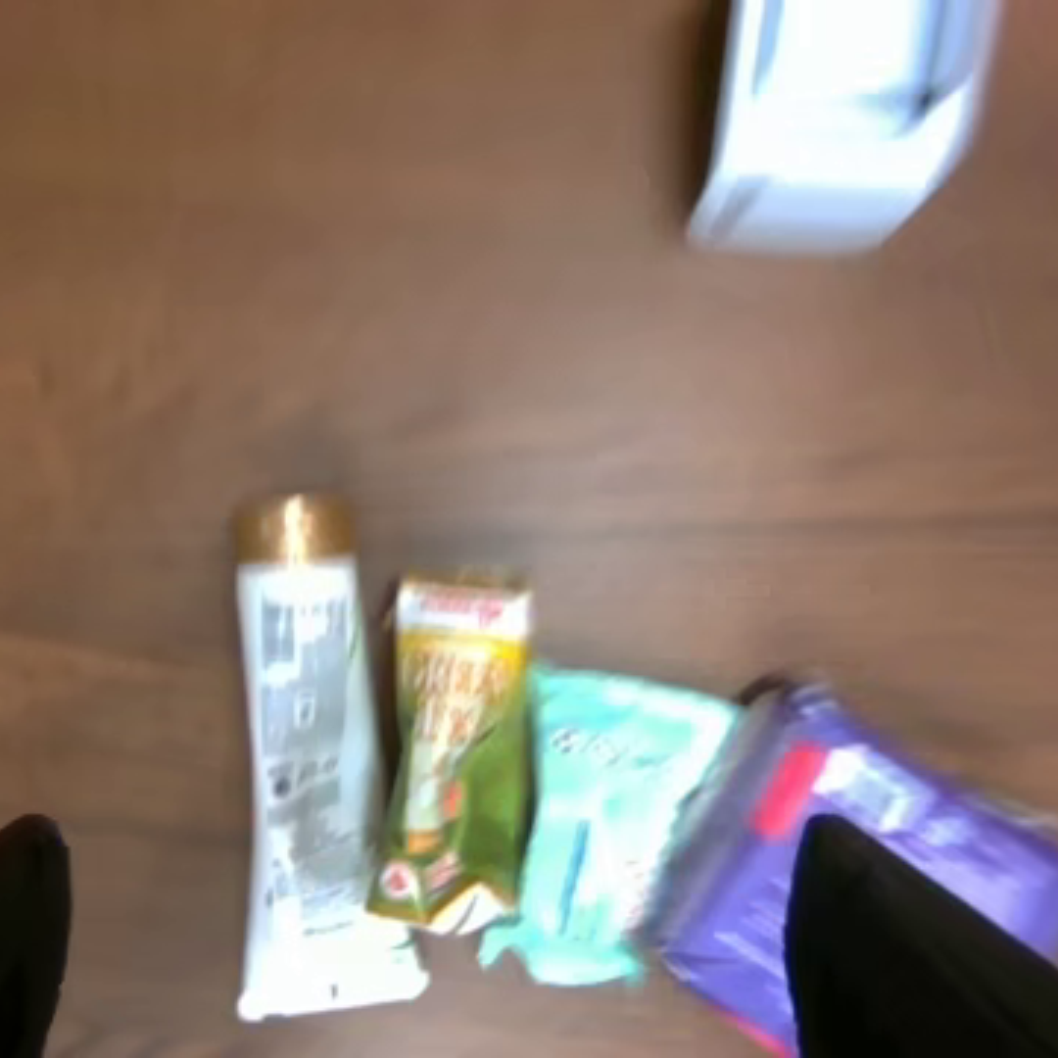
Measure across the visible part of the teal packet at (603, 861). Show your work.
True size ≈ 12.2 cm
Opposite edges: (581, 984), (637, 680)
Size in pixels = √((637 - 581)² + (984 - 680)²) = 309 px
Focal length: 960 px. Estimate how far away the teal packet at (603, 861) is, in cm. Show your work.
Distance from the camera = focal length × true size / size in pixels = 960 × 12.2 / 309 = 37.9 cm
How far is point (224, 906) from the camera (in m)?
0.413
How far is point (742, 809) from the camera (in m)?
0.361
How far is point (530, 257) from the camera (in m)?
0.426
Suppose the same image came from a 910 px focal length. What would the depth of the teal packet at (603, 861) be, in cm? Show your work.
Distance from the camera = focal length × true size / size in pixels = 910 × 12.2 / 309 = 35.9 cm
